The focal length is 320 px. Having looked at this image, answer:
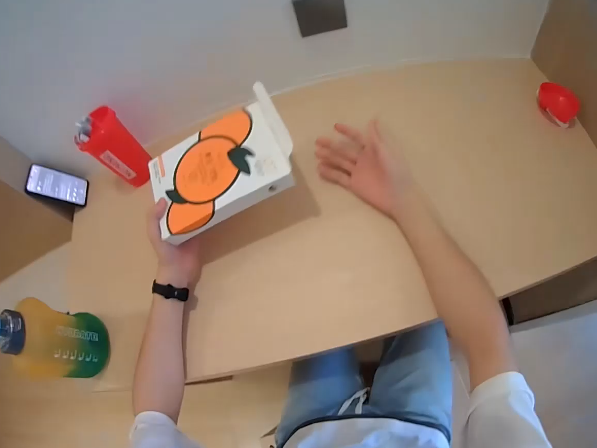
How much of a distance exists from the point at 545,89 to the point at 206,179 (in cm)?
68.0

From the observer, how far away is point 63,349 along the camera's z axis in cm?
36.1

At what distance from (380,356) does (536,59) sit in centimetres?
83.4

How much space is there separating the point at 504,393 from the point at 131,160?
68.4cm

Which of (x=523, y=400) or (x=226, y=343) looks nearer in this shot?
(x=523, y=400)

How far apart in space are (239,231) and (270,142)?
16.0 cm

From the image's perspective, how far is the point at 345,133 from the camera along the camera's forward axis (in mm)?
493

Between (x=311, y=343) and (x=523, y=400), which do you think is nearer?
(x=523, y=400)

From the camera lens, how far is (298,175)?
20.80 inches

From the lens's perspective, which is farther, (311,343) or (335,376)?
(335,376)

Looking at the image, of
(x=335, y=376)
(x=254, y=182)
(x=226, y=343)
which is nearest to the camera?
(x=254, y=182)

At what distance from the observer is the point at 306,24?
0.470 meters

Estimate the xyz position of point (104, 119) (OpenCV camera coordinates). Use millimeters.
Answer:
(-334, -191, 453)

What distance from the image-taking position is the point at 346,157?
1.618 ft

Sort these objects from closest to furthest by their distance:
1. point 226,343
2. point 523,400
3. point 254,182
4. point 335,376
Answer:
point 523,400, point 254,182, point 226,343, point 335,376

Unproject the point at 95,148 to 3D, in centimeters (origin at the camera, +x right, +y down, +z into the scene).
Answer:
(-35.1, -14.3, 45.8)

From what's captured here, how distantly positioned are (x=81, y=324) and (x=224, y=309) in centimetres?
26.7

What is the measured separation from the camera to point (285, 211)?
0.506 meters

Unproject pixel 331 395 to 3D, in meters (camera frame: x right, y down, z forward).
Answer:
(0.063, 0.335, 0.554)

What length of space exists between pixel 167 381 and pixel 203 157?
0.332 m

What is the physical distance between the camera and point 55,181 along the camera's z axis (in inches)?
22.07

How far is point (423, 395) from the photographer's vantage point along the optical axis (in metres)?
0.487

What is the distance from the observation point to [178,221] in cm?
40.9
